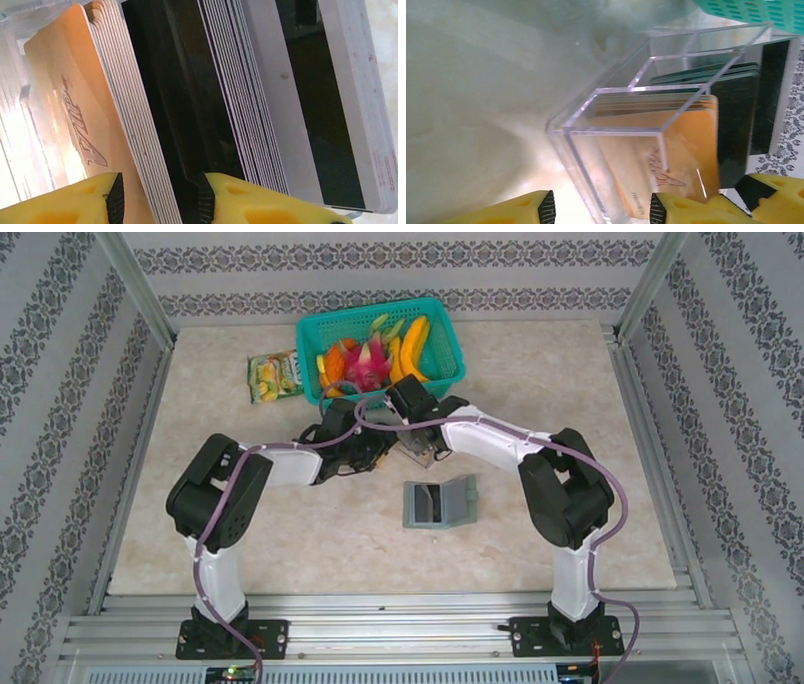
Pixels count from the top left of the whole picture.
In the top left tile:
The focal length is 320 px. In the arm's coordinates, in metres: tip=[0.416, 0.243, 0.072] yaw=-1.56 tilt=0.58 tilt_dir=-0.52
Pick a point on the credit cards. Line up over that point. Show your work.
Credit cards: at (177, 105)
Where the gripper would land: (162, 188)
Offset right in the picture ≈ 0.005 m
Offset up in the picture ≈ 0.023 m
Picture right, in the arm's axes = (cos(yaw), sin(yaw)) = (cos(-1.56), sin(-1.56)) = (0.011, -1.000)
Picture up, in the arm's axes = (-sin(yaw), cos(yaw)) = (1.000, 0.011)
Move = offset right * picture right + offset up * picture up = 0.005 * (0.011, -1.000) + 0.023 * (1.000, 0.011) = (0.023, -0.005) m
Goal = tip + move = (0.416, 0.243) + (0.023, -0.005) = (0.439, 0.238) m
Length of the move = sqrt(0.023^2 + (-0.005)^2) = 0.024 m
Lined up before the move (within 0.02 m)? 0.024 >= 0.02, so no
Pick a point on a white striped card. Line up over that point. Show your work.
White striped card: at (316, 80)
Where the gripper would land: (162, 188)
Offset right in the picture ≈ 0.048 m
Offset up in the picture ≈ 0.030 m
Picture right, in the arm's axes = (cos(yaw), sin(yaw)) = (cos(-1.56), sin(-1.56)) = (0.011, -1.000)
Picture up, in the arm's axes = (-sin(yaw), cos(yaw)) = (1.000, 0.011)
Move = offset right * picture right + offset up * picture up = 0.048 * (0.011, -1.000) + 0.030 * (1.000, 0.011) = (0.031, -0.048) m
Goal = tip + move = (0.416, 0.243) + (0.031, -0.048) = (0.447, 0.195) m
Length of the move = sqrt(0.031^2 + (-0.048)^2) = 0.057 m
Lined up before the move (within 0.02 m)? 0.057 >= 0.02, so no
